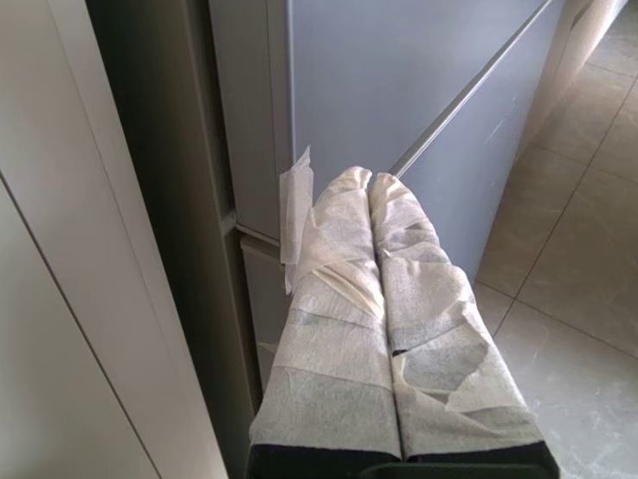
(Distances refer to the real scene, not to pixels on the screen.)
Work out how far the point at (550, 126) is from the point at (116, 453). 1.65 metres
Between the point at (131, 320) and the point at (596, 423), what's the distance? 1.06 metres
From where the camera sits, does the point at (116, 453) lie nearer than the point at (458, 149)? Yes or no? yes
In this photo, does the point at (131, 320) lie less than 0.77 metres from the point the shot was taken from? Yes or no? yes
the depth at the point at (596, 423)? 1.13 metres
what is distance of the point at (187, 281) to the camera 0.39 metres
What's the distance to the point at (516, 345) from the camera position? 1.23 metres
